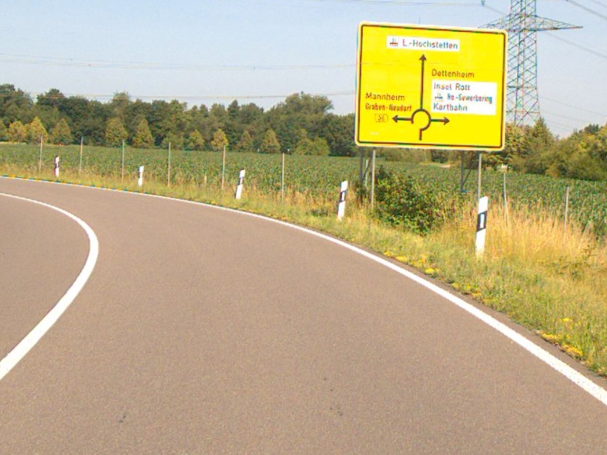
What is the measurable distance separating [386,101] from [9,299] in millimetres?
14642

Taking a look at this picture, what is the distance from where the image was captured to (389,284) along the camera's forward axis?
14807 mm

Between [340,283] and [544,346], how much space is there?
5118mm

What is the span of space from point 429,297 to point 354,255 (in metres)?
5.26

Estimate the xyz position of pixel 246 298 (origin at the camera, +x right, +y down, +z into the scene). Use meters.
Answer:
(-0.63, 0.74, 13.31)

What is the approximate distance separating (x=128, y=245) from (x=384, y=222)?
4674mm

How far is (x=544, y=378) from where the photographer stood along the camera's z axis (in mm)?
8567

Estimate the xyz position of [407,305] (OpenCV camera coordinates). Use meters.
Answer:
(1.09, 0.78, 12.57)

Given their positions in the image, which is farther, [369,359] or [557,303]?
[557,303]

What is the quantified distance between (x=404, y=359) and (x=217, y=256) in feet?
31.5

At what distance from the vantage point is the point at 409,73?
2679cm

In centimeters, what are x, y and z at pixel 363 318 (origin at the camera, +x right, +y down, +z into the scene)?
(57, 83, 1162)

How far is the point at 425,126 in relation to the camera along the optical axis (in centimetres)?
2694

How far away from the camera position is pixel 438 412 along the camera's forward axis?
7.39 metres

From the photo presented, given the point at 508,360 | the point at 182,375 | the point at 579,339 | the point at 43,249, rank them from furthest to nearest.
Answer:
the point at 43,249 → the point at 579,339 → the point at 508,360 → the point at 182,375

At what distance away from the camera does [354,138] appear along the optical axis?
86.4 ft

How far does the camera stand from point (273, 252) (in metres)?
19.4

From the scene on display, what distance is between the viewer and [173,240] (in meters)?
21.8

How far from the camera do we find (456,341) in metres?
10.3

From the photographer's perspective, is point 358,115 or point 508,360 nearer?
point 508,360

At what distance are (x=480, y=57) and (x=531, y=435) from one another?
2106 centimetres

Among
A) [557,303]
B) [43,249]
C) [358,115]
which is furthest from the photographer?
[358,115]

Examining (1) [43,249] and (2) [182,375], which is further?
(1) [43,249]
